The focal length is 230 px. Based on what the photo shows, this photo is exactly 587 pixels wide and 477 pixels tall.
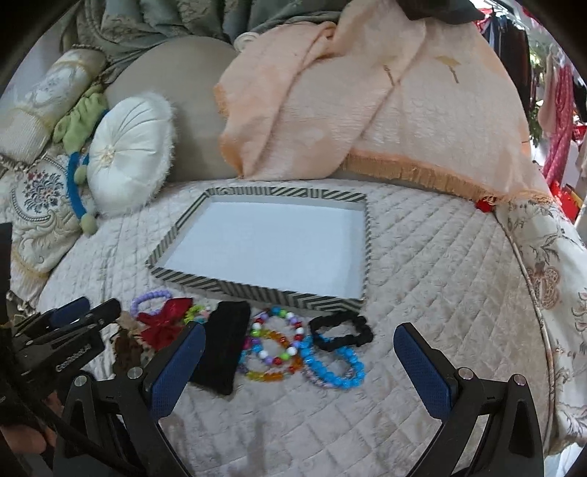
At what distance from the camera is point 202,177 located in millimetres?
619

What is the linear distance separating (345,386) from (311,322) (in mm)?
79

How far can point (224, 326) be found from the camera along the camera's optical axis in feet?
0.74

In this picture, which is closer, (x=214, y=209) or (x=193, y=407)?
(x=193, y=407)

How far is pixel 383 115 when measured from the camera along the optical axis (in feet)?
1.20

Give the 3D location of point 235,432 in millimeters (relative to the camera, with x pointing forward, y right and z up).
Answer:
(173, -60, -171)

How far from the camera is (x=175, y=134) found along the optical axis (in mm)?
480

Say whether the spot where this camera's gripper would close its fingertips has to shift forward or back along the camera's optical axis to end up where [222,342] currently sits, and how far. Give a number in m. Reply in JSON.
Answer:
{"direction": "forward", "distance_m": 0.083}

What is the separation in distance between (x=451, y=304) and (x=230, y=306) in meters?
0.29

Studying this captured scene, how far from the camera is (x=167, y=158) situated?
0.47 m

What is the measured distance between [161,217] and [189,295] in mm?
282

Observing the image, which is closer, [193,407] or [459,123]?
[193,407]

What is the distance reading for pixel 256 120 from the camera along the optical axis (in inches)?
16.79

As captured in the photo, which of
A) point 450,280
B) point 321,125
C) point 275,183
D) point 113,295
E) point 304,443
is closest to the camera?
point 304,443

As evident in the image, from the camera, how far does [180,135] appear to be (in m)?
0.53

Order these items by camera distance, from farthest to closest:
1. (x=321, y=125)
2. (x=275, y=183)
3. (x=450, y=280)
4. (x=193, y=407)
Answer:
1. (x=275, y=183)
2. (x=321, y=125)
3. (x=450, y=280)
4. (x=193, y=407)

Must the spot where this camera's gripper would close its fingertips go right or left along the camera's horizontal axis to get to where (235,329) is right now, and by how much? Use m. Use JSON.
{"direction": "left", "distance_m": 0.064}

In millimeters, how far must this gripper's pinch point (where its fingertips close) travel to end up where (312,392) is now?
119

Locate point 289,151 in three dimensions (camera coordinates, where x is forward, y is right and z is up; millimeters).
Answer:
(475, -13, 250)

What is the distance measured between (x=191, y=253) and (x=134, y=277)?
0.13 meters

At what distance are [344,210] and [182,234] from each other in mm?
305

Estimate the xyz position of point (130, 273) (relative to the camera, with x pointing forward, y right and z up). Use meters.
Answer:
(0.346, -0.312, -0.025)

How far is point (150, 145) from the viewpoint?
1.429ft

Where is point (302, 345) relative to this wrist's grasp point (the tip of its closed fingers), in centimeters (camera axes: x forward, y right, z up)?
(9.5, 0.7, -5.1)

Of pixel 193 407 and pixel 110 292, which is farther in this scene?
pixel 110 292

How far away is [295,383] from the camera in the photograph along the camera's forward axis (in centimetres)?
20.7

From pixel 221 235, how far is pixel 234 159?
24.6 cm
